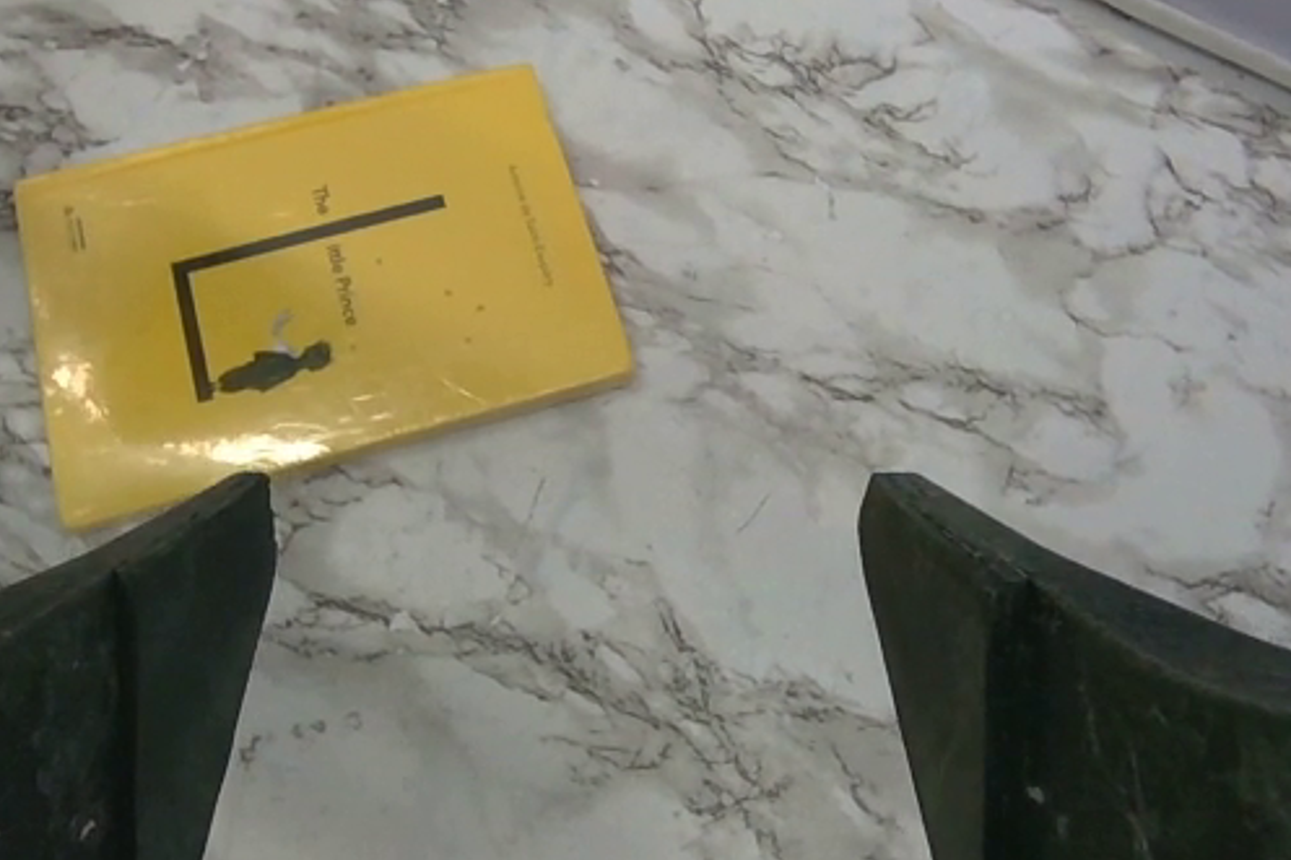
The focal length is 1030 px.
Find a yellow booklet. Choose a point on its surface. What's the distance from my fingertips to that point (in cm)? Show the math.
Where the fingertips would meet: at (568, 491), depth: about 14.9 cm
Yellow booklet: at (307, 289), depth: about 39.7 cm
Forward = object depth - fingertip depth = 39.7 - 14.9 = 24.8 cm
Right of the fingertips: about -11.2 cm
Down from the fingertips: about -4.8 cm
Total distance = sqrt(forward^2 + right^2 + down^2) = sqrt(24.8^2 + (-11.2)^2 + (-4.8)^2) = 27.6 cm
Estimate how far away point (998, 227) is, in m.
0.44
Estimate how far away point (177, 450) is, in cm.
37.4
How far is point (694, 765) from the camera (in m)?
0.36
